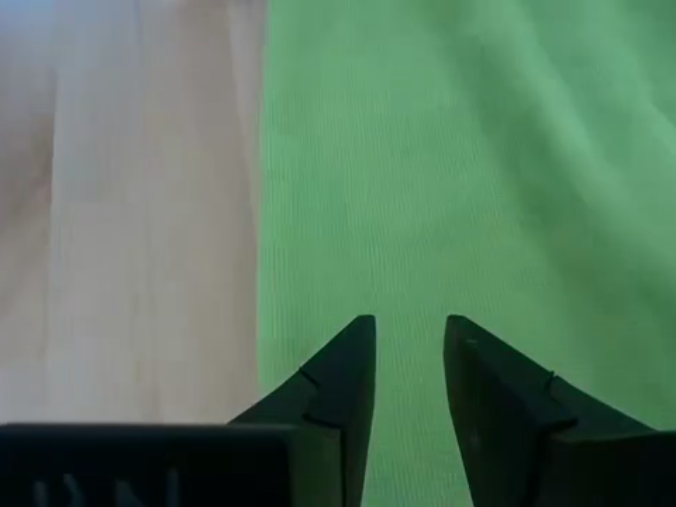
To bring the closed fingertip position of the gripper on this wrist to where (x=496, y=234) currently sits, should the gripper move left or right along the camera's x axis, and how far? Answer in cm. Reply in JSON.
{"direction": "right", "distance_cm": 4.3}

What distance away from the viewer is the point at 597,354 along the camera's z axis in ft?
0.49

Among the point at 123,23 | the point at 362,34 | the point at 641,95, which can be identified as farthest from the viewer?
the point at 123,23

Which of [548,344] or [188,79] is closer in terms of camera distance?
[548,344]

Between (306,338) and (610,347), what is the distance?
10.9cm

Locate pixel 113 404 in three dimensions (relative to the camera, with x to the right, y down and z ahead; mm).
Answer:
(-87, 59, 183)

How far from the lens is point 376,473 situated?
6.07 inches

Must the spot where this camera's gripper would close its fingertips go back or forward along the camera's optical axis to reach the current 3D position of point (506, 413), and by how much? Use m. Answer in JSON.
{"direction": "back", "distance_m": 0.040}

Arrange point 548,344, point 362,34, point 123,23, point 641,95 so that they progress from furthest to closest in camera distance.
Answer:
point 123,23, point 362,34, point 641,95, point 548,344

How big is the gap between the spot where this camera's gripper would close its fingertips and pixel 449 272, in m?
0.07

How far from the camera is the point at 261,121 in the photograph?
213 millimetres

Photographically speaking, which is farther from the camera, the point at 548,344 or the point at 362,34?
the point at 362,34

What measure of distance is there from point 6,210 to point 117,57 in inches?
3.72

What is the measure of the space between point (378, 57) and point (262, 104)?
5.8 cm

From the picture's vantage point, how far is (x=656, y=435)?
0.04m

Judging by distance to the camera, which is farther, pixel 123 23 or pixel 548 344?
pixel 123 23

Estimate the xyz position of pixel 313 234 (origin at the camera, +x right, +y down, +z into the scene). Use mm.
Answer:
(-10, -8, 189)

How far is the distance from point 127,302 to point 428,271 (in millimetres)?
126

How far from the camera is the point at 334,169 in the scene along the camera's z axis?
0.20 metres

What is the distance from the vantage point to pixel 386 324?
170 mm

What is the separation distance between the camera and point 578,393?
6.6cm

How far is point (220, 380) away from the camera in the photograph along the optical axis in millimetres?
177

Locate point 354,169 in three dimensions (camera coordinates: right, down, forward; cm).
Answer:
(0.7, -3.6, 19.4)

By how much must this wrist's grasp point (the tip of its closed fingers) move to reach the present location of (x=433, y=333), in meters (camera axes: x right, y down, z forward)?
(0.017, 0.009, 0.057)

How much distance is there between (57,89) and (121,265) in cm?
11.3

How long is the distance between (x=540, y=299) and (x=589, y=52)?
0.369 ft

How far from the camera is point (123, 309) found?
0.20 meters
